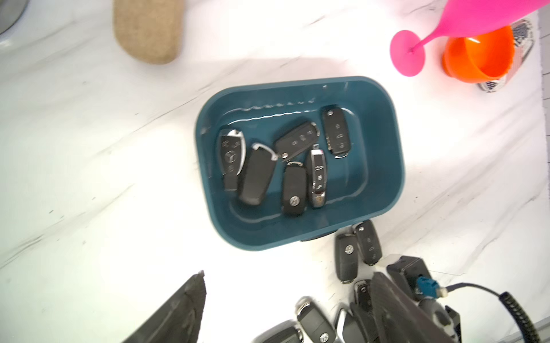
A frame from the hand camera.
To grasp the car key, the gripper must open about 3.4 cm.
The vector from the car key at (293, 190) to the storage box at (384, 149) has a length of 13.7 cm.
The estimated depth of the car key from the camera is 26.1 cm.
